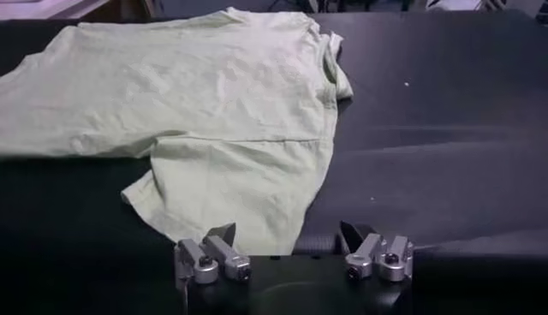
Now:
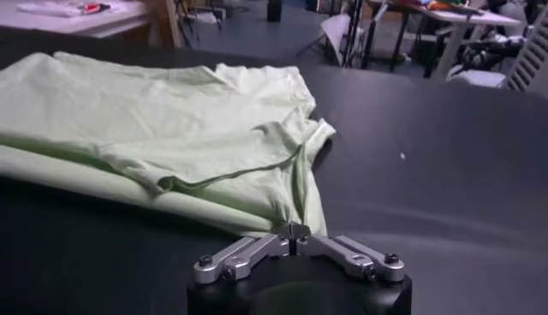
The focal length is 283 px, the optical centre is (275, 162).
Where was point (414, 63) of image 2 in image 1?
[390, 0]
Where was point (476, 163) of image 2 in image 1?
[472, 78]
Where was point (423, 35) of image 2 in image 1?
out of view
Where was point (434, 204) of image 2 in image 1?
[443, 115]
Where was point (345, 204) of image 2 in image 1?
[369, 127]
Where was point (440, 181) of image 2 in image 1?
[444, 97]
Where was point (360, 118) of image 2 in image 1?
[363, 55]
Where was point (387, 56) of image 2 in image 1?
out of view
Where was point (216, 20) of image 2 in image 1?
out of view
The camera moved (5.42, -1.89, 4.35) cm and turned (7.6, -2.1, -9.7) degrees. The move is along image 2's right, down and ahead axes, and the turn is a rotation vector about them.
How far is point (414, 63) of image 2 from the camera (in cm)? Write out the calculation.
In image 1: (390, 0)
Lens distortion: small
Without the rotation = (390, 0) rotated by (-7.6, 2.1, 9.7) degrees = (417, 65)
Disparity in x = 417 - 414 = 3 px, too small to triangulate
Depth ≈ 331.4 cm
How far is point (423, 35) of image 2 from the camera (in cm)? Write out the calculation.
In image 1: out of view, so can't triangulate
Depth ≈ 338.5 cm
